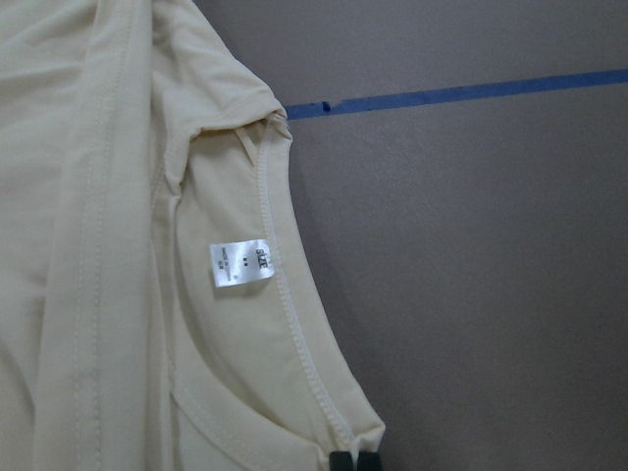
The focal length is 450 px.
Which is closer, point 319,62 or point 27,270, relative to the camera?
point 27,270

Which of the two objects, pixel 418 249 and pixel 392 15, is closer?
pixel 418 249

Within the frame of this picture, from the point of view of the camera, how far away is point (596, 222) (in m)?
0.226

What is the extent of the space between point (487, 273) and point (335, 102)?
0.126m

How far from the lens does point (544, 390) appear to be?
7.53 inches

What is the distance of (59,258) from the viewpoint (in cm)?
19.0

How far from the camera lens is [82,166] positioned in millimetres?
212

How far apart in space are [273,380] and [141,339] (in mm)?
56

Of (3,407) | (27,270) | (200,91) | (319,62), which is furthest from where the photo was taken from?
(319,62)

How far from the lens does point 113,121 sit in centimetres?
22.6

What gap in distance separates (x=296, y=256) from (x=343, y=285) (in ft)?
0.086

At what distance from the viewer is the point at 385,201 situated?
0.232 meters

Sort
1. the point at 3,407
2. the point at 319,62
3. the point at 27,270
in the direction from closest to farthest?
the point at 3,407 < the point at 27,270 < the point at 319,62

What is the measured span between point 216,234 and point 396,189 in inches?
3.71

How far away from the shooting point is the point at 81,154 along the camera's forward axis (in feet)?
0.707

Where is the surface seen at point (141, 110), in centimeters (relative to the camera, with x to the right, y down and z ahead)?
(-8.9, -6.4, 23.3)

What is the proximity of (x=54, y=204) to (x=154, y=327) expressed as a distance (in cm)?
8.6

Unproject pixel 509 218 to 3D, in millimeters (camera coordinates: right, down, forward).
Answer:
(98, -8, 228)

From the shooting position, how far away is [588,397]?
190 mm

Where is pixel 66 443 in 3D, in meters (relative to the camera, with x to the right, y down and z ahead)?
(-0.089, 0.075, 0.161)

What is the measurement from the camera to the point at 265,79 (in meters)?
0.268

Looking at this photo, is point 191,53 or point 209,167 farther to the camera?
point 191,53

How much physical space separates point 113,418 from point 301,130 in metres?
0.165
